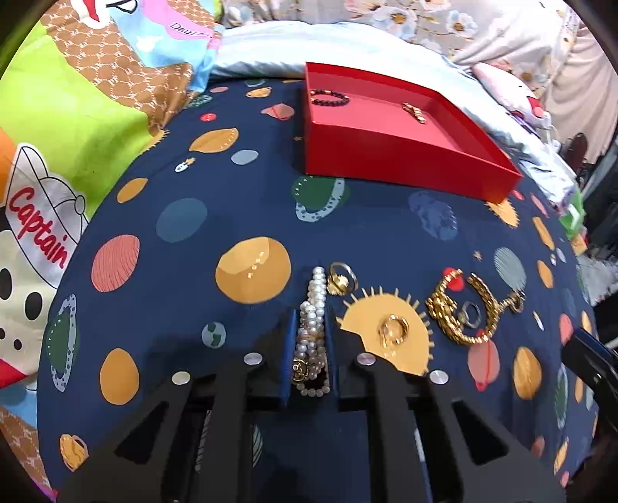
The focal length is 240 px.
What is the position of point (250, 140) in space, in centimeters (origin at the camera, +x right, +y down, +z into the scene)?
(-5.9, -11.1, 21.6)

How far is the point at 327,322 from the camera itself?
0.106 meters

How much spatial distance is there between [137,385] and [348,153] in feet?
0.701

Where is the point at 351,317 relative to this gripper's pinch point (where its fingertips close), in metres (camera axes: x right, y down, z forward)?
(0.025, 0.003, 0.003)

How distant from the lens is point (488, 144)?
22.1 cm

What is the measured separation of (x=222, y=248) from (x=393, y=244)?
0.118 m

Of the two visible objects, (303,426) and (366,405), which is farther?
(303,426)

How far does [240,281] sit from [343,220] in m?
0.085

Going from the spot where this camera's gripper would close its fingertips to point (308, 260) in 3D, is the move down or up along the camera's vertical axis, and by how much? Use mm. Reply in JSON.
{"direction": "up", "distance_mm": 29}

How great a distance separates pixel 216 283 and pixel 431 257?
0.152m

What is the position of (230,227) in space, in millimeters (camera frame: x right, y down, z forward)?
(-54, -16, 156)

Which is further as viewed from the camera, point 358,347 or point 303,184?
point 303,184

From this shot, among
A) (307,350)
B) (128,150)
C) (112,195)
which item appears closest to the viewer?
(307,350)

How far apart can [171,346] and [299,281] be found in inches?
3.37

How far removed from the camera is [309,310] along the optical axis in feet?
0.392

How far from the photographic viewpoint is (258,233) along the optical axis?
157 mm

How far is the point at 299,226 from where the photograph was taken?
0.163 metres

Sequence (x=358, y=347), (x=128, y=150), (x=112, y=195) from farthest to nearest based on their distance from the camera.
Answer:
(x=128, y=150) → (x=112, y=195) → (x=358, y=347)

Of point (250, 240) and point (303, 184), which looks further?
point (303, 184)

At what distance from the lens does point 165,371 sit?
3.96 inches

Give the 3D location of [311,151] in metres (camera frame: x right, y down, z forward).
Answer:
(0.002, -0.077, 0.171)

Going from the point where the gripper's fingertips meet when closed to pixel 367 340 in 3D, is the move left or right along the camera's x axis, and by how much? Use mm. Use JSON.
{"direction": "right", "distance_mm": 33}

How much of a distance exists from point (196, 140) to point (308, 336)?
0.225 m

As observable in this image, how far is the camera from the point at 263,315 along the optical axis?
12.7 cm

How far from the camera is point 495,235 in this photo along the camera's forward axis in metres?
0.189

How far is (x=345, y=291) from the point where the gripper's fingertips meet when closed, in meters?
0.027

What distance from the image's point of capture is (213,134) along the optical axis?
220 mm
